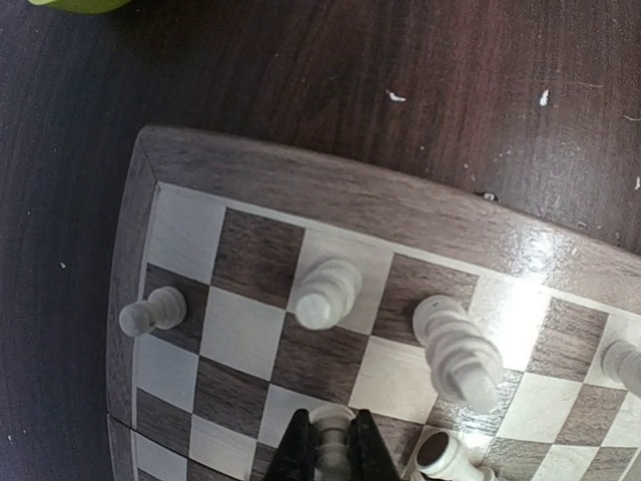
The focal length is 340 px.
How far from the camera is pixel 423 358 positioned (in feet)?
0.36

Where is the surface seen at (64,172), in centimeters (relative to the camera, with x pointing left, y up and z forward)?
(16.1, 4.7, 15.8)

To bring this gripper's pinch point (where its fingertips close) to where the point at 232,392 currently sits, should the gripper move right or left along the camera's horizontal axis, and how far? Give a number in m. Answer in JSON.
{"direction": "left", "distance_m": 0.040}

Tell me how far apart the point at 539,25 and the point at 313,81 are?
0.374 ft

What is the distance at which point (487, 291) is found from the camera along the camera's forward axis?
0.11 meters

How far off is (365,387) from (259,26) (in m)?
0.16

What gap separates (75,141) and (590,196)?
274mm

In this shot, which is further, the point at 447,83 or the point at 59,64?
the point at 59,64

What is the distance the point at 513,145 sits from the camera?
12.4cm

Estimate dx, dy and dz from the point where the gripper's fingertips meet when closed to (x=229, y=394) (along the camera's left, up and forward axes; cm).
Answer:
(4.1, -0.5, 3.0)

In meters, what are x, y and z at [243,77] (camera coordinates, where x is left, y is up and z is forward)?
(0.039, 0.079, 0.138)

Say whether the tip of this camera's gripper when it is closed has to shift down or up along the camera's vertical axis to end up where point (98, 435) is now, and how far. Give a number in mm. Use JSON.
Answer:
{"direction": "down", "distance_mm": 75}

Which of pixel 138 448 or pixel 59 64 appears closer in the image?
pixel 138 448

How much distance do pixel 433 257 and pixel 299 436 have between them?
0.07 m

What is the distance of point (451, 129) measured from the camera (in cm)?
12.7

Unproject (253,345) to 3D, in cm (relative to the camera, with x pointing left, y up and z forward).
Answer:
(2.8, -3.5, 12.0)

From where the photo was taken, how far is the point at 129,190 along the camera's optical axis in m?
0.12

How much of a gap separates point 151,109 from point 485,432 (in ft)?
0.69

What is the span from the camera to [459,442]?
0.10m

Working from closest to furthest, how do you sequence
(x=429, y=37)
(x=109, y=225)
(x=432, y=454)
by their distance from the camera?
(x=432, y=454) → (x=429, y=37) → (x=109, y=225)

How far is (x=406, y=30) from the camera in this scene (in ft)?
0.41

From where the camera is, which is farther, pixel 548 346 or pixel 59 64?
pixel 59 64

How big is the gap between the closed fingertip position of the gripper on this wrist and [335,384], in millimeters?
24

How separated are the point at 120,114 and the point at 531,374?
228 millimetres

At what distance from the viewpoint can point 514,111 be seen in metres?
0.12

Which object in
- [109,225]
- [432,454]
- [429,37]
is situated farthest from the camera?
[109,225]

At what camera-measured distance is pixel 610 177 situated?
0.383 ft
